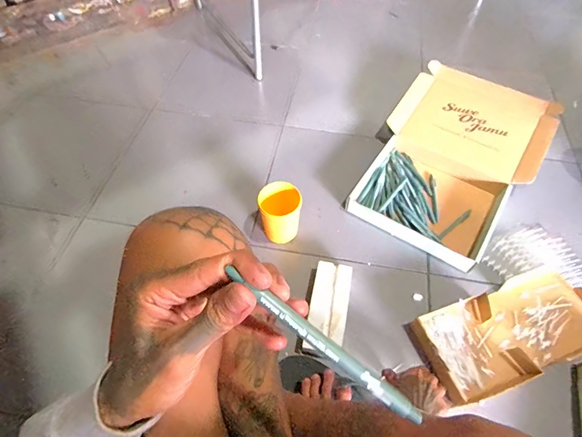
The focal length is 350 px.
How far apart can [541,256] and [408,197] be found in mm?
313

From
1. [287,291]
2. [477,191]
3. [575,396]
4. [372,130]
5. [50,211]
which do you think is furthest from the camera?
[372,130]

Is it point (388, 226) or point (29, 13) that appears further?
point (29, 13)

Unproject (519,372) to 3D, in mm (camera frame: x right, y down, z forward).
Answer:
(402, 271, 608)

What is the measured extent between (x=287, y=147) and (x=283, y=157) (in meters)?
0.035

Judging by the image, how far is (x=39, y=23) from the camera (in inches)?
43.86

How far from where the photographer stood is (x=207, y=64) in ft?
3.301

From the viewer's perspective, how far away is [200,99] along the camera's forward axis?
37.88 inches

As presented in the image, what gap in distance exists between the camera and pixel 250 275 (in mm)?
201

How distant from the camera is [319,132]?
0.971 meters

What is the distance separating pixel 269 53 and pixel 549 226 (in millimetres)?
957

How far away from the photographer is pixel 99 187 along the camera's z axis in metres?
0.828

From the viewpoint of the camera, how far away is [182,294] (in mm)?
216

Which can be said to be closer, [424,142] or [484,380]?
[484,380]

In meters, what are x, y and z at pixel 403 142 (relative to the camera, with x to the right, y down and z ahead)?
(0.296, -0.199, 0.908)

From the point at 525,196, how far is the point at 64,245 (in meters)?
1.072

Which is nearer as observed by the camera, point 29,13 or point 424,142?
point 424,142

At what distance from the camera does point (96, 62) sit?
3.971ft

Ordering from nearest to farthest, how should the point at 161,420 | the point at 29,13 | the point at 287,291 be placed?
the point at 287,291
the point at 161,420
the point at 29,13

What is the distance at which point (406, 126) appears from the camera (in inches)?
35.67

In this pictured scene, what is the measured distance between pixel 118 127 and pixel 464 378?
96.0 cm

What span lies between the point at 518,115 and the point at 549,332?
0.539m

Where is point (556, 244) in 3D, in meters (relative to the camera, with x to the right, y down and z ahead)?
(0.593, 0.058, 0.769)
